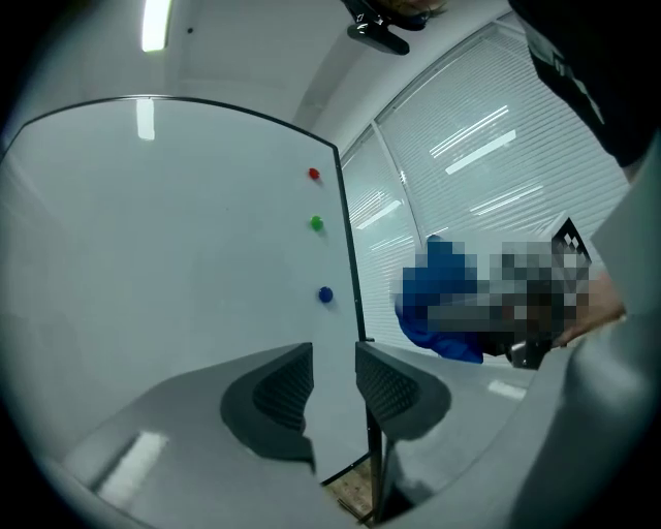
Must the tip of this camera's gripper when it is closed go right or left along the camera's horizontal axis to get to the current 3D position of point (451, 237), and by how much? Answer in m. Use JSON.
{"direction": "right", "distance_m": 0.497}

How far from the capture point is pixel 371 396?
79 mm

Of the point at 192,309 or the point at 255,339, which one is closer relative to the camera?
the point at 192,309

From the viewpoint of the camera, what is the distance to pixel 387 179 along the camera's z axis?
84.5 centimetres

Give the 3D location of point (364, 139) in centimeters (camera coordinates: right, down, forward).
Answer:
(24.3, -94.7, 99.0)

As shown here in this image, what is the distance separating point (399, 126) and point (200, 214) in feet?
3.67

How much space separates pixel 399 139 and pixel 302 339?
1.10 m

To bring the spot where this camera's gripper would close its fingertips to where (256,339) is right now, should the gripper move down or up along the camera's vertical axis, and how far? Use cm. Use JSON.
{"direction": "down", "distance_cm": 5.9}

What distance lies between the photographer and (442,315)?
0.385 feet

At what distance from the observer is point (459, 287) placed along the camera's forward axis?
0.12 m

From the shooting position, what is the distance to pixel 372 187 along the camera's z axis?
3.126 feet

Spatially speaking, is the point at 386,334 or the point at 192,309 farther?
the point at 386,334

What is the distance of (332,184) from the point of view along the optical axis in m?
0.38

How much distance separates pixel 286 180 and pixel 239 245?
17.5 centimetres

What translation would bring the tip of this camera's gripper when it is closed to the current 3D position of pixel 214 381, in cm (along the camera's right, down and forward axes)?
(-5.3, -0.8, -6.7)

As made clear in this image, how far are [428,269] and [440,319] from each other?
0.155 ft

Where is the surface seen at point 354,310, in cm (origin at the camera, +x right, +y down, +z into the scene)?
(4.9, 10.0, 32.6)

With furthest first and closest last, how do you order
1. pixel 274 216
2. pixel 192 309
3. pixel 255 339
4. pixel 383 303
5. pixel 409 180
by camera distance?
1. pixel 383 303
2. pixel 409 180
3. pixel 274 216
4. pixel 255 339
5. pixel 192 309

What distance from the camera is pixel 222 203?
0.22 metres

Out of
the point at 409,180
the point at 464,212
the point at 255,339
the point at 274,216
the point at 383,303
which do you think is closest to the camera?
the point at 255,339

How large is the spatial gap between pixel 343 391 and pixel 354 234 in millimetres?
972

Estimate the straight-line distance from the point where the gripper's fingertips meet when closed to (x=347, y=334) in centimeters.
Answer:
21.3

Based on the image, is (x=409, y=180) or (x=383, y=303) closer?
(x=409, y=180)

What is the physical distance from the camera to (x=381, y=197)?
2.932 ft

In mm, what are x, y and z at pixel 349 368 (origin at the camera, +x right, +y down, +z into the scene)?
(36, 213, 284)

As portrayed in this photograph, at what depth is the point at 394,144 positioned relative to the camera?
77.6 cm

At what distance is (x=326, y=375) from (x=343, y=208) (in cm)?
37.5
